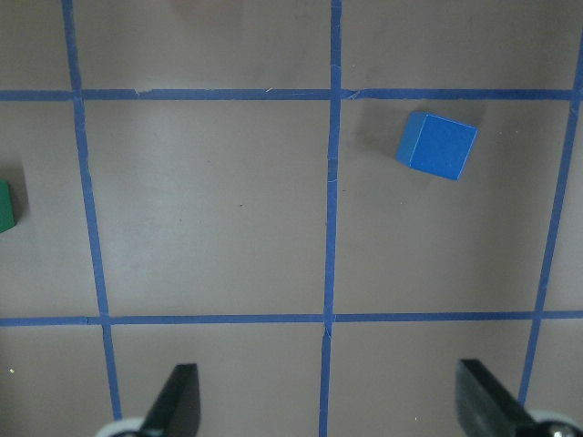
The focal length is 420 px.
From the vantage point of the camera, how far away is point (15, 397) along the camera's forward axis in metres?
0.488

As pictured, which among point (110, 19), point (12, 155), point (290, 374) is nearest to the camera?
point (110, 19)

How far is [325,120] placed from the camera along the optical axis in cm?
41.2

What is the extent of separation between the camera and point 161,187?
426mm

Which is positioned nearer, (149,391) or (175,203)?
(175,203)

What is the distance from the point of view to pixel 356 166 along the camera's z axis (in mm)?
425

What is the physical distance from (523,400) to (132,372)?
1.519ft

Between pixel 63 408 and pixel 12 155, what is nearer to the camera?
pixel 12 155

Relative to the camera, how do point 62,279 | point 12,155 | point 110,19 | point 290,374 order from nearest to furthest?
point 110,19, point 12,155, point 62,279, point 290,374

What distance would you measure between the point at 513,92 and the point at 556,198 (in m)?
0.122

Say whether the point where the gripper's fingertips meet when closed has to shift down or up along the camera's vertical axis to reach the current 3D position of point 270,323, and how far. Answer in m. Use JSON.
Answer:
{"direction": "down", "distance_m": 0.059}

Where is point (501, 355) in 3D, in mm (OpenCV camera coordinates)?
(241, 159, 490)

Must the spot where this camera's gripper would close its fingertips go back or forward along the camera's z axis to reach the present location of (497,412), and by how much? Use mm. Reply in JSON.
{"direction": "back", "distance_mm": 46}

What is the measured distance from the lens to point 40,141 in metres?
0.410

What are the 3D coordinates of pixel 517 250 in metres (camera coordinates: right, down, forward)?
(0.241, 0.035, 0.454)

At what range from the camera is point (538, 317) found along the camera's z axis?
477mm

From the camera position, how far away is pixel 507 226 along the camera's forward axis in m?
0.447

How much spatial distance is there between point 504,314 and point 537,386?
111 millimetres

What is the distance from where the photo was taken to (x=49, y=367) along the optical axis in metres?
0.479

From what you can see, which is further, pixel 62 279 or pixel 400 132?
pixel 62 279

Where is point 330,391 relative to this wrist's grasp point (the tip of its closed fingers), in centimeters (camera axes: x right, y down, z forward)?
(3.1, 14.6, 33.7)

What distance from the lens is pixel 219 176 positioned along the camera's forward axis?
424 millimetres

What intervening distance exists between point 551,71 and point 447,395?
0.371 m

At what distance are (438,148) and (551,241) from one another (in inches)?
7.51

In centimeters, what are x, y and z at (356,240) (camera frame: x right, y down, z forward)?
(6.7, 2.4, 44.7)

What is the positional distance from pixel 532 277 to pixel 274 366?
0.994 ft

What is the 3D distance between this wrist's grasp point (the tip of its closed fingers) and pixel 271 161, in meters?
0.287
